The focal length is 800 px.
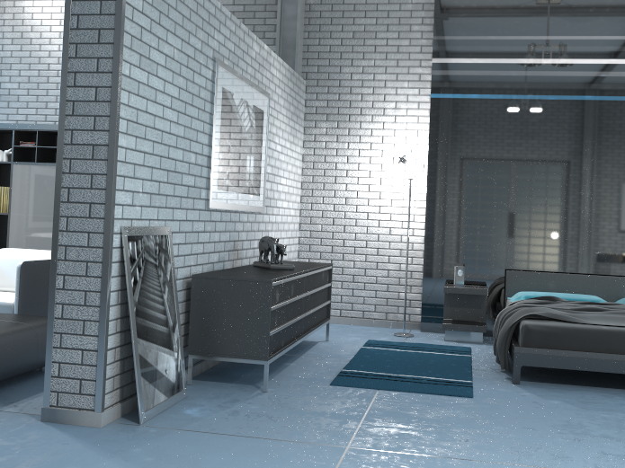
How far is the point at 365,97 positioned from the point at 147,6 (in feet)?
13.9

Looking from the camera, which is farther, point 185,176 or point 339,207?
point 339,207

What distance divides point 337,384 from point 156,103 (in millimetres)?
2128

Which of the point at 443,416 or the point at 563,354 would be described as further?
the point at 563,354

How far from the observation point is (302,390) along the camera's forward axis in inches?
196

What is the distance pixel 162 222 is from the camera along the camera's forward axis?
454 cm

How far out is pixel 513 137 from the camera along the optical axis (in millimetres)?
7743

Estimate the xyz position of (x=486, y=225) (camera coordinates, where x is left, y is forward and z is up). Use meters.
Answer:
(-1.69, 7.80, 0.09)

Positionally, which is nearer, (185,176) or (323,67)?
(185,176)

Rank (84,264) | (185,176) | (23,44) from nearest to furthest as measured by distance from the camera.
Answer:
(84,264), (185,176), (23,44)

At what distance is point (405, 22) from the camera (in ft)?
26.5

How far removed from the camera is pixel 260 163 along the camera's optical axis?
21.5 ft

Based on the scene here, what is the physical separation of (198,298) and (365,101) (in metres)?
3.89

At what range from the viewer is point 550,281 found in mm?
7550

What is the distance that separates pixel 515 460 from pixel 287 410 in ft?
4.23

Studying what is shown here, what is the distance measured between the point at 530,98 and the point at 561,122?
38cm

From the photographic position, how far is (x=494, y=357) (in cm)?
661

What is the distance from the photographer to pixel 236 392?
15.7 ft

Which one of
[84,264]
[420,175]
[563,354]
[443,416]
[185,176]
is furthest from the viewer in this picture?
[420,175]

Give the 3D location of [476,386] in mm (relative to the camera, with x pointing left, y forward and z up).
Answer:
(-1084, 5349, -1011)

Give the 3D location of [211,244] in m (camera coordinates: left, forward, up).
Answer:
(0.69, 5.46, -0.07)

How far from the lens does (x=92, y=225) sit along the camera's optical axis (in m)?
3.90

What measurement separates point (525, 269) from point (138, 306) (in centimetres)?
467
